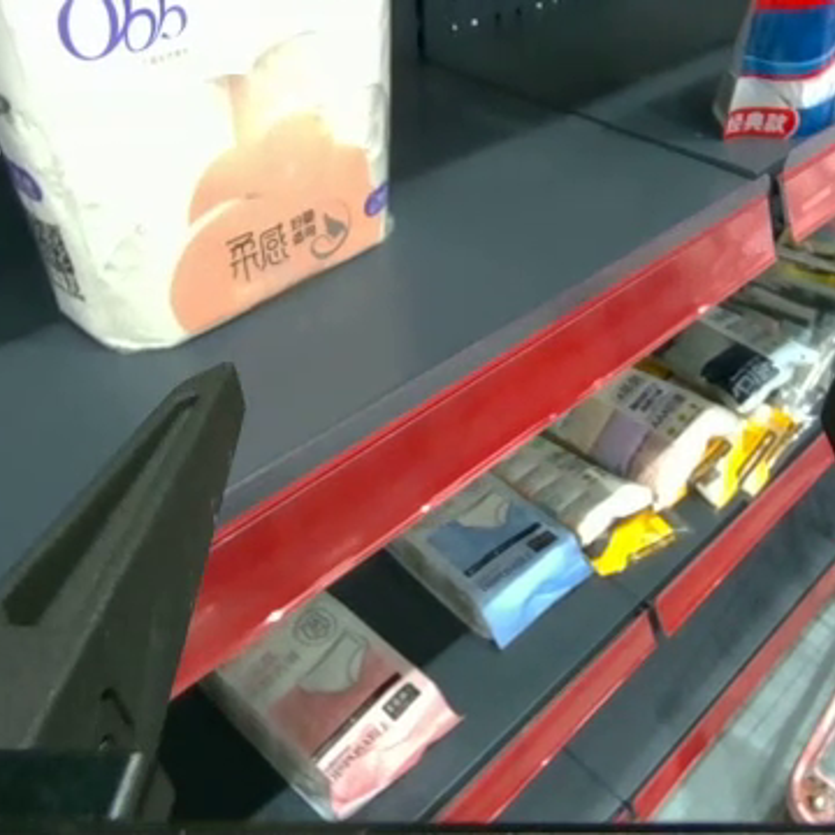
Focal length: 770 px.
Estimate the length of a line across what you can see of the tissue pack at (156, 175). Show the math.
Actual span: about 15.2 cm
Endpoints: (10, 175), (386, 175)
Apparent span = 386 - 10 = 376 px
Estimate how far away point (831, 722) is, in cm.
103.2
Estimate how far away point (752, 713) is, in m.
1.18
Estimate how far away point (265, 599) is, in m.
0.27
